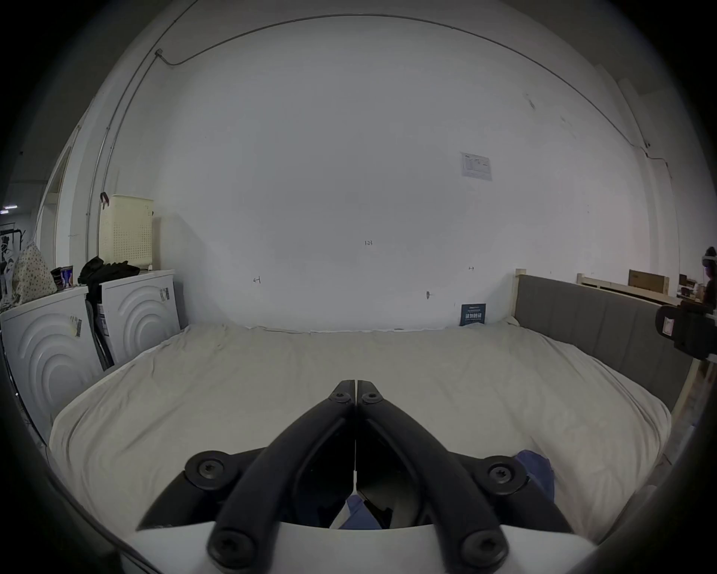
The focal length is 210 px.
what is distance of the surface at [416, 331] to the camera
About 99.5 cm
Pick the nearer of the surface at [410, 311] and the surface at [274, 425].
The surface at [274, 425]
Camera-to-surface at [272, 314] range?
About 101.6 cm
